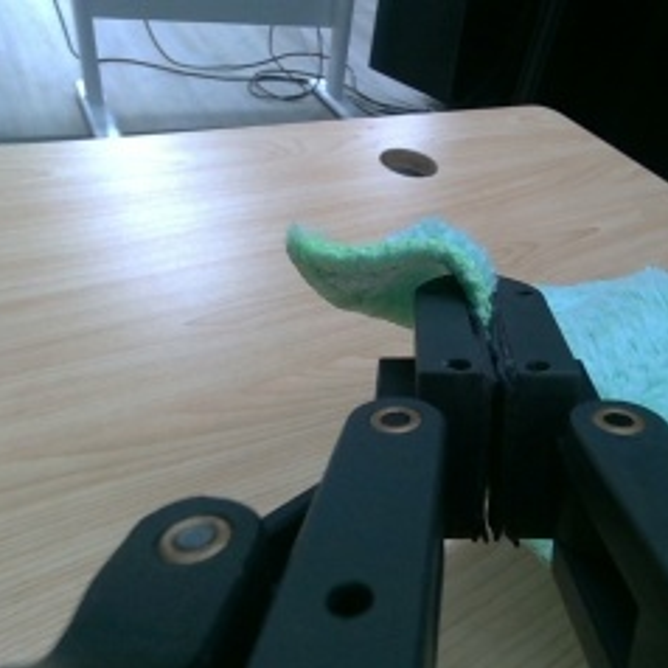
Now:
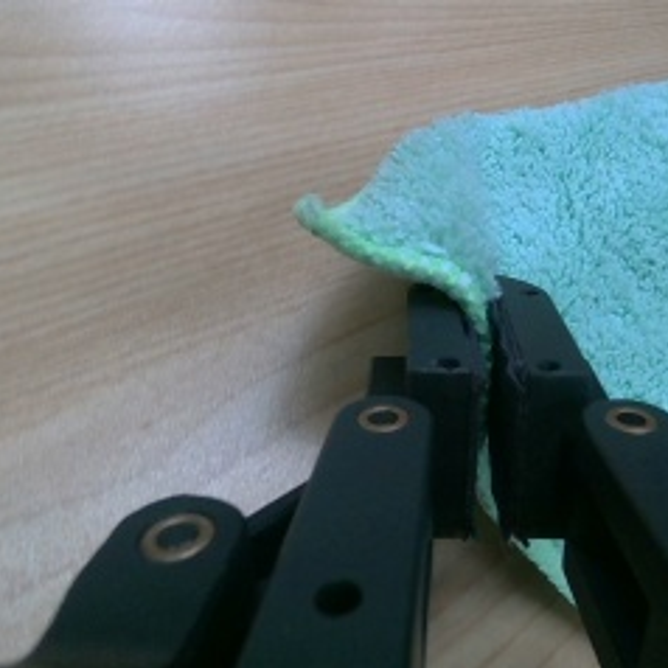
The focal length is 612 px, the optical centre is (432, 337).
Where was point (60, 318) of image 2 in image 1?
hidden
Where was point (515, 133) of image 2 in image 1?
hidden
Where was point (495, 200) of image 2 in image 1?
hidden
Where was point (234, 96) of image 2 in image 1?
[230, 461]
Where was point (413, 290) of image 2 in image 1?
on the gripper
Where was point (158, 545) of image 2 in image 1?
on the gripper
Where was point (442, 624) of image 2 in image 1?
out of view
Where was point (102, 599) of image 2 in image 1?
on the gripper
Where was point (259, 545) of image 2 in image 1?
on the gripper
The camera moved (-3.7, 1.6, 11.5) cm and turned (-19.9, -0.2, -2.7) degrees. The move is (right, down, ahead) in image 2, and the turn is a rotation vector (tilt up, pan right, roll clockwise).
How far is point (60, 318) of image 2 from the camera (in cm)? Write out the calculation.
Same point in image 1: hidden, so can't triangulate
Depth ~ 11.3 cm
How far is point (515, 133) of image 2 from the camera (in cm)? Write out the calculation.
Same point in image 1: hidden, so can't triangulate
Depth ~ 14.4 cm
